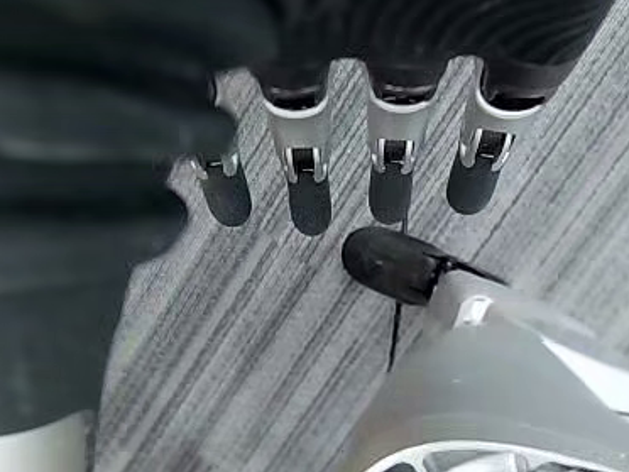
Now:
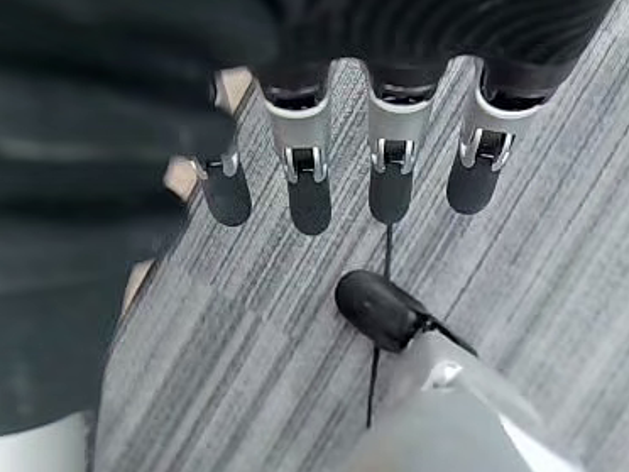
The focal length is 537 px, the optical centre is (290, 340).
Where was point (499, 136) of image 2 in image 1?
on the gripper
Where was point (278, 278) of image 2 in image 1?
hidden
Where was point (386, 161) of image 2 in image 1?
on the gripper
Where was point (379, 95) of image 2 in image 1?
on the gripper
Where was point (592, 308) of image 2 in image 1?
out of view
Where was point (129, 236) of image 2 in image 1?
on the gripper
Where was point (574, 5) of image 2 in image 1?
on the gripper
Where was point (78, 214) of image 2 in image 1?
on the gripper
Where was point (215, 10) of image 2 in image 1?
on the gripper
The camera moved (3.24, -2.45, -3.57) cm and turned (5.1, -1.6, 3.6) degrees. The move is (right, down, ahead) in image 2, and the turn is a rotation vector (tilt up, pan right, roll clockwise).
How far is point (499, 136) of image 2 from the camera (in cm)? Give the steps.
In image 1: it moves with the camera, so can't triangulate
Depth ≈ 13.6 cm
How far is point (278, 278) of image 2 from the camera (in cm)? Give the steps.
In image 1: hidden, so can't triangulate
Depth ≈ 62.7 cm
